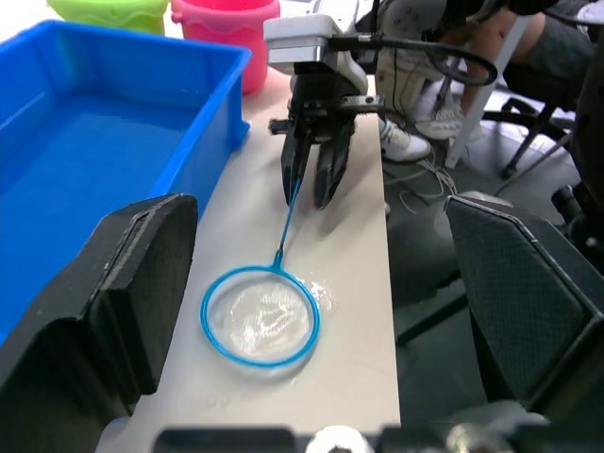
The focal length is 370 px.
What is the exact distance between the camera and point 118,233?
2.63 inches

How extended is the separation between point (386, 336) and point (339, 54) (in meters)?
0.195

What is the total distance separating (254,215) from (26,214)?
161 mm

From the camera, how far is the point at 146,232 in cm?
6.7

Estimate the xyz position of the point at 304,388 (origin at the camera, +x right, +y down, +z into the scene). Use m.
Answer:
(0.001, 0.099, 0.221)

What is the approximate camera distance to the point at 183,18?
1.160 ft

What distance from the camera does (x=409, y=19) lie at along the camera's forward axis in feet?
0.965

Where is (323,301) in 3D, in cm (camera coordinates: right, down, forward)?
(1.5, 5.5, 26.1)

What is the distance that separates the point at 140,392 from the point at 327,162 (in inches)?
9.64

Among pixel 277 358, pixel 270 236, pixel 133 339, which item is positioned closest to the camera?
pixel 133 339

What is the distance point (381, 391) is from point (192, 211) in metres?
0.187

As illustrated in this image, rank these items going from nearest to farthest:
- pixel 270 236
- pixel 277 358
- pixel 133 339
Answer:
pixel 133 339, pixel 277 358, pixel 270 236

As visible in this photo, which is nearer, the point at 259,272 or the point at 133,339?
the point at 133,339

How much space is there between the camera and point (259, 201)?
1.026 ft

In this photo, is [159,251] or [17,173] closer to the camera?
[159,251]

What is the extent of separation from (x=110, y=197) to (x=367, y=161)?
0.232m

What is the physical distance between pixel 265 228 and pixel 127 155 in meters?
0.131

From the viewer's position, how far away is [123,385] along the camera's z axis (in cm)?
6.4

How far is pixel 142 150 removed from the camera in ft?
1.018

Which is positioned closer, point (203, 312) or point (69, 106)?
point (203, 312)

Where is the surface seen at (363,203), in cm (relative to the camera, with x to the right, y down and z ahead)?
(5.5, -1.8, 33.2)

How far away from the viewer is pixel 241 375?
0.222 m

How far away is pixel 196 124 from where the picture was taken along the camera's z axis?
8.89 inches
